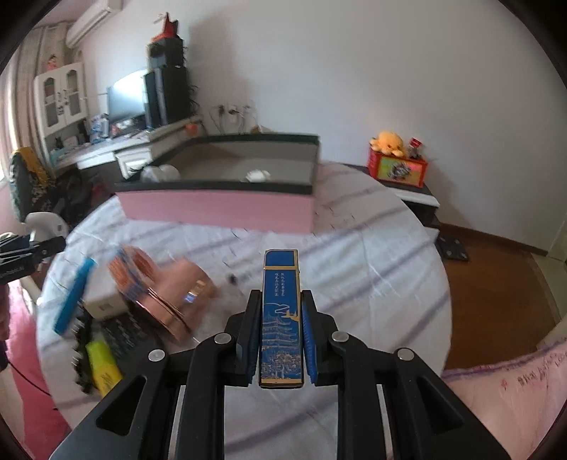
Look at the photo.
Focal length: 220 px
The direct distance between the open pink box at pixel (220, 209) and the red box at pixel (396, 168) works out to 108.7 centimeters.
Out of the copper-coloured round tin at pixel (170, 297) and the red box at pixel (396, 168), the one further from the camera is the red box.
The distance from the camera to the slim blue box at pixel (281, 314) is 9.1 centimeters.
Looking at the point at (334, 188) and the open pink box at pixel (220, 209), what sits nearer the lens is the open pink box at pixel (220, 209).
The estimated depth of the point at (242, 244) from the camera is 22.2 centimeters.
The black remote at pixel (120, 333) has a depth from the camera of 12.5 centimeters.
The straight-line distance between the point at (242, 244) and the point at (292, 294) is 13.3 centimeters.
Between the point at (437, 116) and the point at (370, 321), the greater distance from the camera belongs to the point at (437, 116).
